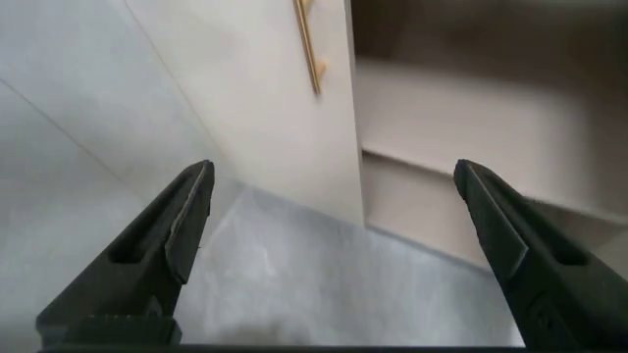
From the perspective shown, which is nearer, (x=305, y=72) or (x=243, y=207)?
(x=305, y=72)

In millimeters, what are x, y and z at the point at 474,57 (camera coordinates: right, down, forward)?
(332, -242, 654)

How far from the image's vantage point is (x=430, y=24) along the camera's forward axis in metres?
0.726

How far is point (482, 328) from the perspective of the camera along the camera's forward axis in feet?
2.387

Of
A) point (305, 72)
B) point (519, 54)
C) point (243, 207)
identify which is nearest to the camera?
point (305, 72)

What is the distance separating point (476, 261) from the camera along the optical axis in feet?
2.254

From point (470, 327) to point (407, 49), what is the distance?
25.42 inches

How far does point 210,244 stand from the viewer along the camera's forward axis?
0.981m

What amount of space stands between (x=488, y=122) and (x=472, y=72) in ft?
0.442

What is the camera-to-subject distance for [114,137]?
2.028 ft

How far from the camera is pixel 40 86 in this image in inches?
19.30

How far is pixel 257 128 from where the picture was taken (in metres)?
0.656

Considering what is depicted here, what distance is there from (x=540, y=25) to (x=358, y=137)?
498 millimetres

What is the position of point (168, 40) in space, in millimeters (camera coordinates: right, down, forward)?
(-249, -232, 549)

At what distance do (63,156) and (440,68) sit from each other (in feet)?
2.377

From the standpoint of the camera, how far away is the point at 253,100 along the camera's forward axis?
1.891ft

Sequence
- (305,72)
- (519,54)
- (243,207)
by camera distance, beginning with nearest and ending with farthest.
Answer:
(305,72) → (519,54) → (243,207)

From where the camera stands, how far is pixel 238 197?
3.404 feet

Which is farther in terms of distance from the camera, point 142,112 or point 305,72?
point 142,112

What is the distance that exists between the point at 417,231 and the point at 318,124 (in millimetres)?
384

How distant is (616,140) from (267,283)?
795 millimetres

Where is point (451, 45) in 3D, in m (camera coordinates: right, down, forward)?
(0.300, -0.280, 0.687)

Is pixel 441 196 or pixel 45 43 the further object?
pixel 441 196
